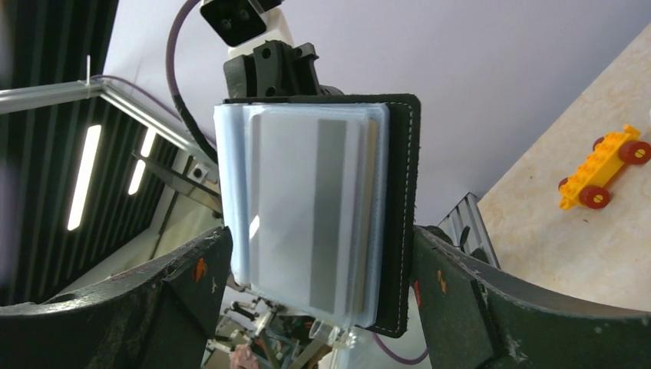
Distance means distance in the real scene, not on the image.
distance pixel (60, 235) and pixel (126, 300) 377.7 cm
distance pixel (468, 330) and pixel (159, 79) 91.0 cm
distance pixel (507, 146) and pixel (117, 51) 93.9 cm
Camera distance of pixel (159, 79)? The depth is 81.7 cm.
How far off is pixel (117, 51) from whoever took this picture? It's 81.3 cm away.
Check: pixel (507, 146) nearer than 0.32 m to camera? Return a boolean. False
